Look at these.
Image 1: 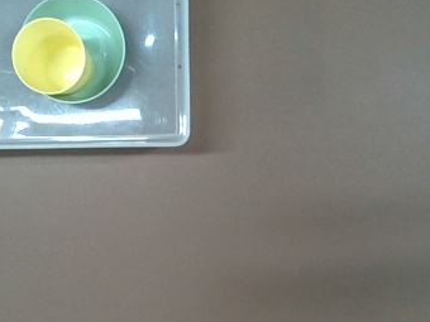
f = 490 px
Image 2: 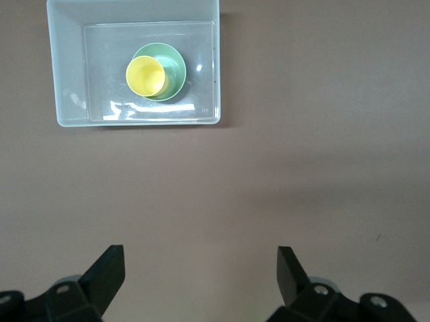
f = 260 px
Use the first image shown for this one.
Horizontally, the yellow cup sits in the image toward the left.
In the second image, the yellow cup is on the left.
